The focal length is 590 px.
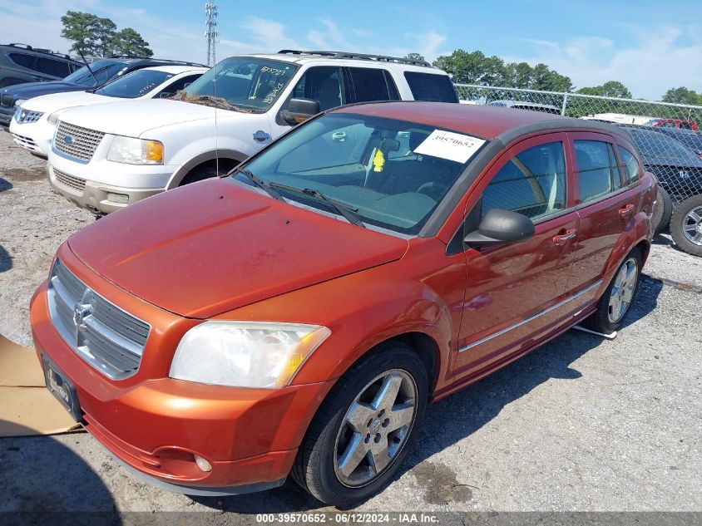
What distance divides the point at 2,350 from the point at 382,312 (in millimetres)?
2517

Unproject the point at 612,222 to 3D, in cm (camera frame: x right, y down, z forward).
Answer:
(192, -30, 433)

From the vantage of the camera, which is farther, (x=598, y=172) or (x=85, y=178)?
(x=85, y=178)

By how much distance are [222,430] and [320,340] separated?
0.49 m

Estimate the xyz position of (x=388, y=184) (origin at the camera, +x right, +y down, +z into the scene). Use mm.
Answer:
(209, -447, 3348)

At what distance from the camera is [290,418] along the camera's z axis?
2.30 m

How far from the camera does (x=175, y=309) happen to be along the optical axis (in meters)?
2.30

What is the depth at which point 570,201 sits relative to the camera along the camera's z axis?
387 cm

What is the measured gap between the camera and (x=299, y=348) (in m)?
2.30

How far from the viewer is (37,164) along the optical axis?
975cm

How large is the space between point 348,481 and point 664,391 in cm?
277

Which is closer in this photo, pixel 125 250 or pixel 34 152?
pixel 125 250

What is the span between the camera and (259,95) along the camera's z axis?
659 centimetres

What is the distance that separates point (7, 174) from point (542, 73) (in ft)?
185

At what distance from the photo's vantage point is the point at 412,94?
757 cm

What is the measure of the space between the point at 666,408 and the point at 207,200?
3335mm

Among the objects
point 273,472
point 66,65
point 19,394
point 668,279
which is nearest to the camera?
point 273,472

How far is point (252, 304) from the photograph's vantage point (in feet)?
7.65

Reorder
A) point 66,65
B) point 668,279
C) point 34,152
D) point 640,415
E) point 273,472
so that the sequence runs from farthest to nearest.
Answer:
1. point 66,65
2. point 34,152
3. point 668,279
4. point 640,415
5. point 273,472

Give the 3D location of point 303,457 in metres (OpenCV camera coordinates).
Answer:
(-0.20, 0.82, 2.48)

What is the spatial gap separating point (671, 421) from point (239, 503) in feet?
9.39

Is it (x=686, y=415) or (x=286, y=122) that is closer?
(x=686, y=415)

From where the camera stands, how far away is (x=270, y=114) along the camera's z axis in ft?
20.6
